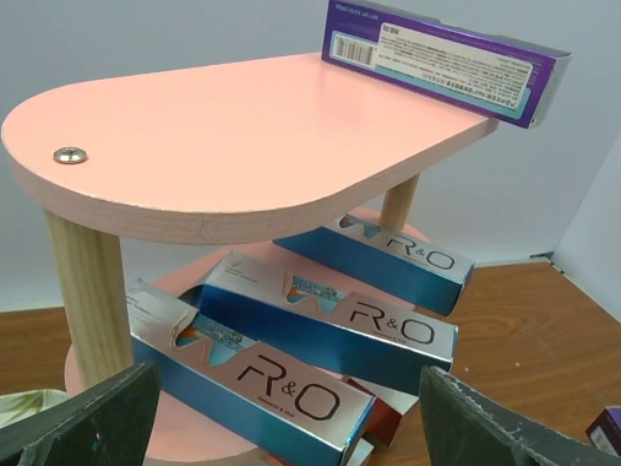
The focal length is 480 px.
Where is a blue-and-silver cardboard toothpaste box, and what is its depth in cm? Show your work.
Pixel: (413, 270)
Endpoints: (362, 281), (384, 229)
Apparent size = sqrt((384 - 362)**2 + (281 - 229)**2) = 56 px
True size ~ 5.3 cm
Distance from the camera = focal length * true size / apparent size = 480 * 5.3 / 56 = 45.4 cm
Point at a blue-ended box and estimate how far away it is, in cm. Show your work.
Pixel: (350, 334)
Endpoints: (201, 283), (450, 367)
Apparent size = sqrt((450 - 201)**2 + (367 - 283)**2) = 263 px
True size ~ 18.6 cm
Distance from the camera = focal length * true size / apparent size = 480 * 18.6 / 263 = 33.9 cm
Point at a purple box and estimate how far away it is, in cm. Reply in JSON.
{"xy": [617, 432], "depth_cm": 50.8}
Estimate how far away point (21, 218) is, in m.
0.591
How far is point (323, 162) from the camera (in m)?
0.233
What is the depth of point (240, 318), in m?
0.355
